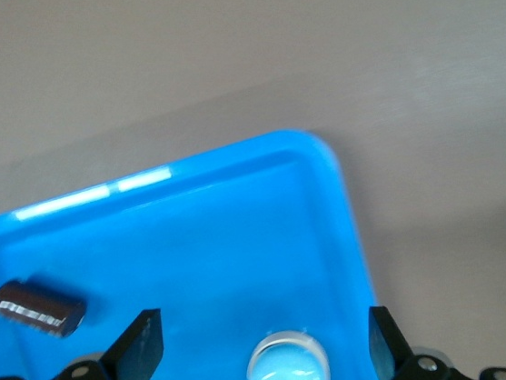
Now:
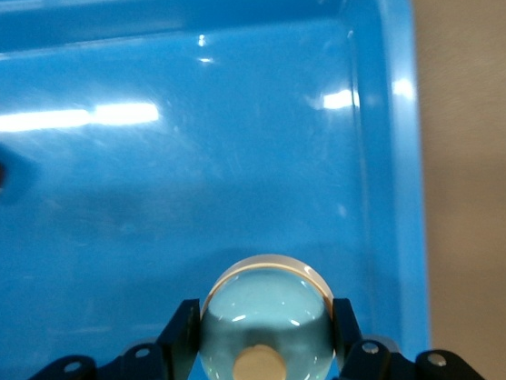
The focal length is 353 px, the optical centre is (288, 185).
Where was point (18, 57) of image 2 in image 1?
[81, 228]
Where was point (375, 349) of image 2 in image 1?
on the gripper
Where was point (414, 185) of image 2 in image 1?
[361, 280]
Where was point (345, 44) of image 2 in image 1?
[299, 180]
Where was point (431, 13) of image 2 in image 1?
[355, 146]
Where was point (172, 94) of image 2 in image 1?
[186, 234]
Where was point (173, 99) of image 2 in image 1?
[188, 238]
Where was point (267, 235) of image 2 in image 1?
[271, 321]
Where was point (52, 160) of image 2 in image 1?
[113, 293]
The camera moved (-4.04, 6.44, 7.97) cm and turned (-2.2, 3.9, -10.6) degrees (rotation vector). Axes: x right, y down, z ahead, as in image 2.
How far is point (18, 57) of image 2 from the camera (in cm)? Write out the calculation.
Same point in image 1: (81, 228)
Lens distortion: small
With the camera's turn undone = (81, 228) rotated by (2.2, -3.9, 10.6) degrees = (44, 173)
Shift in y = 173 − 57 = 116 px
Pixels from centre = 173 − 185 = -12 px
Depth = (focal length × move down − pixels from centre × move ahead) / shift = (353 × 6.44 − (-12) × 7.97) / 116 = (2273.32 − (-95.64)) / 116 = 2368.96 / 116 = 20.4 cm
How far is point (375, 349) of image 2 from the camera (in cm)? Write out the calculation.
Same point in image 1: it moves with the camera, so can't triangulate
Depth ≈ 11.2 cm
